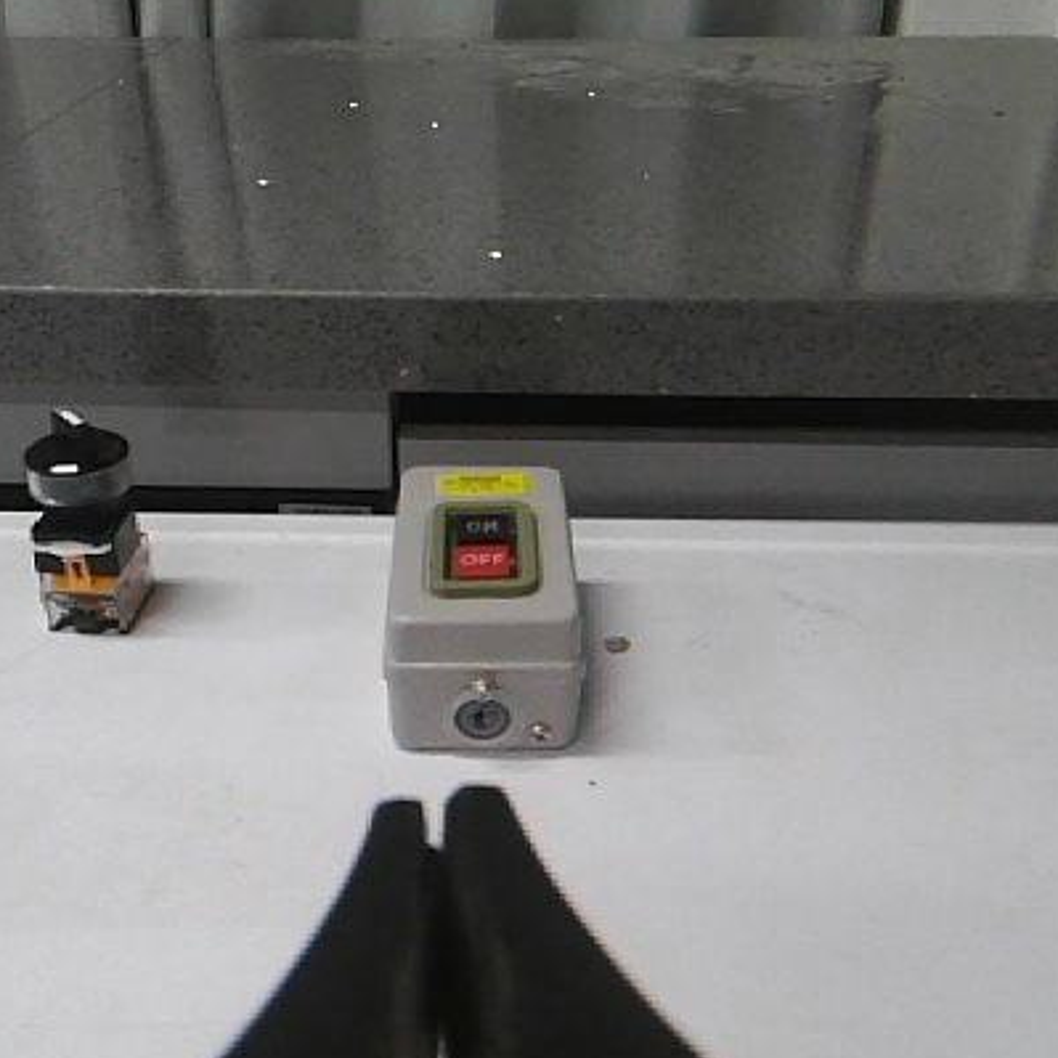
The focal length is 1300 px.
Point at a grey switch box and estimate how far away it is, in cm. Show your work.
Pixel: (481, 619)
Edge pixels: (388, 608), (579, 608)
Size in the image = 579 - 388 = 191 px
True size ≈ 5.5 cm
Depth = focal length × true size / size in the image = 1300 × 5.5 / 191 = 37.4 cm
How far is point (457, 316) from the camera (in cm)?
47.8
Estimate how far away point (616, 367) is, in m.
0.484
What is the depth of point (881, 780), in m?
0.382
